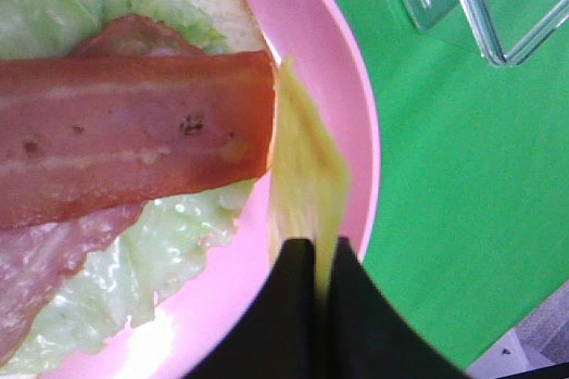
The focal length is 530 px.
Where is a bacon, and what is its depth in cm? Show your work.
Pixel: (73, 137)
Endpoints: (117, 57), (121, 203)
Apparent span = sqrt((121 - 117)^2 + (203 - 57)^2) = 146 px
Actual span ≈ 4.1 cm
Depth = focal length * actual span / apparent span = 530 * 4.1 / 146 = 14.9 cm
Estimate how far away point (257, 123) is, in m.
0.164
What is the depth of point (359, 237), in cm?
20.4
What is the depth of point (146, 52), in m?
0.143
